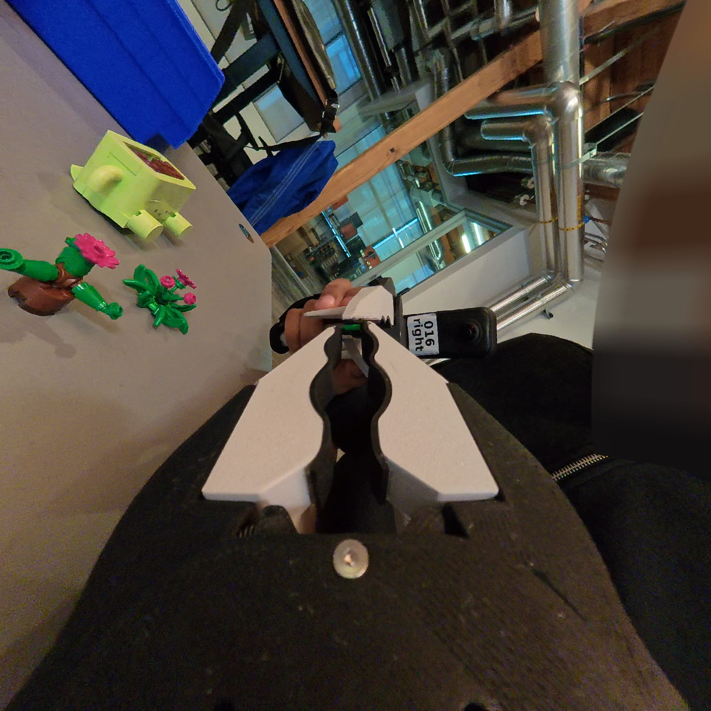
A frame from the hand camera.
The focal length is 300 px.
In terms of distance from the camera, by what margin does pixel (523, 437) exceed pixel (431, 449)?
Answer:
Roughly 20.8 centimeters farther from the camera.
Tell me which of pixel (129, 224) and pixel (580, 323) sits nearer to the lens.
Answer:
Pixel (129, 224) is nearer the lens.
Guess how far pixel (703, 621) is from the lens.
Answer:
16.8 centimeters, roughly.
Depth of pixel (264, 343) from the viewer?
Answer:
Around 31.4 centimeters.
